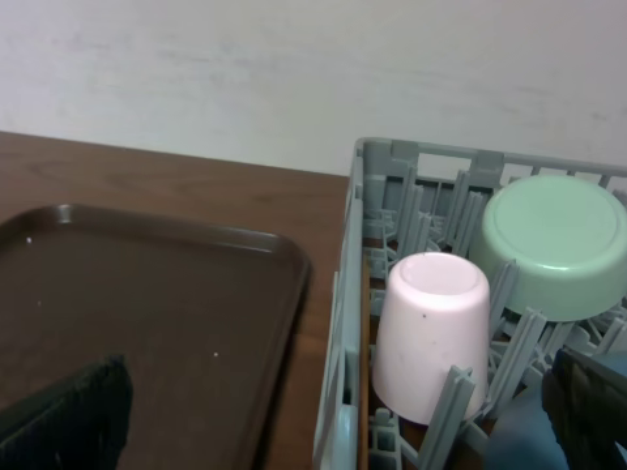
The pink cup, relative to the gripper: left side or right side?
Right.

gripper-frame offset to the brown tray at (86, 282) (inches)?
Left by 8.4 inches, then down by 4.7 inches, then forward by 9.5 inches.

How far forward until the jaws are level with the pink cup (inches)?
About 4.5 inches.

